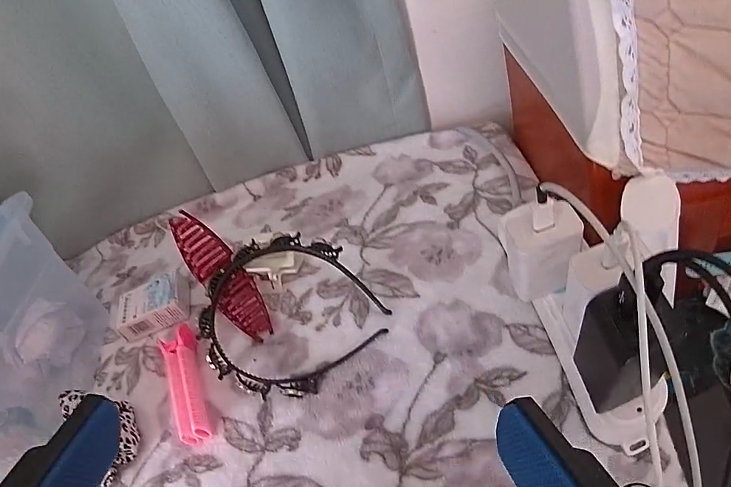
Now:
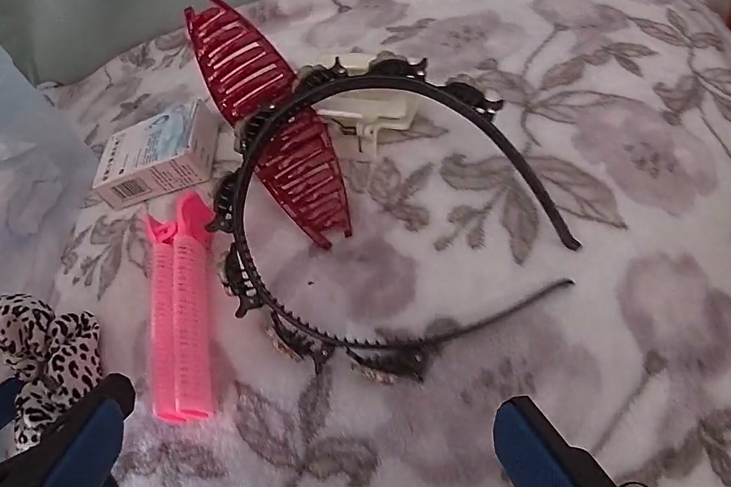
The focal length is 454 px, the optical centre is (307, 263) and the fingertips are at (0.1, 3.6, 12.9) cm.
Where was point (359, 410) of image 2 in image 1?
[288, 414]
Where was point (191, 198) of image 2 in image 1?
[182, 326]
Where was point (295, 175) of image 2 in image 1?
[239, 306]
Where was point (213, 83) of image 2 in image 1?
[189, 260]
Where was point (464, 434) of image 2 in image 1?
[342, 412]
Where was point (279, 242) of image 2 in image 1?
[236, 342]
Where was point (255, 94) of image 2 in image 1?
[212, 264]
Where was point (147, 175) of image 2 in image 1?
[151, 317]
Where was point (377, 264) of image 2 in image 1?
[288, 344]
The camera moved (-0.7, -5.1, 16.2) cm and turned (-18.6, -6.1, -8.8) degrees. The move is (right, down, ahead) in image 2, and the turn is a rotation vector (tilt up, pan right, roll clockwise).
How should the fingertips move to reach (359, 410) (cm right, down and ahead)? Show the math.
Match in image 1: (288, 414)
Lens distortion: small
With the camera's turn undone = (288, 414) rotated by (18.6, 6.1, 8.8) degrees = (326, 261)
Shift in y = 261 - 410 = -149 px
Pixels from centre = 261 - 263 = -2 px
Depth = (focal length * move down - pixels from centre * move ahead) / shift = (454 * (-5.1) - (-2) * 16.2) / (-149) = (-2315.4 - (-32.4)) / (-149) = -2283 / (-149) = 15.3 cm
Right of the camera ≈ 1.9 cm
Down from the camera ≈ 5.2 cm
Offset = (right, down, depth) - fingertips = (1.9, 5.2, 15.3) - (0.1, 3.6, 12.9) = (1.8, 1.6, 2.4) cm
Between the fingers? no
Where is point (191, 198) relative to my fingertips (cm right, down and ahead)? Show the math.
Match in image 1: (182, 326)
Lens distortion: too large to triangulate
Estimated depth ≈ 20.9 cm
Right of the camera ≈ -5.5 cm
Down from the camera ≈ -3.1 cm
Offset = (right, down, depth) - fingertips = (-5.5, -3.1, 20.9) - (0.1, 3.6, 12.9) = (-5.6, -6.7, 8.0) cm
Between the fingers? no
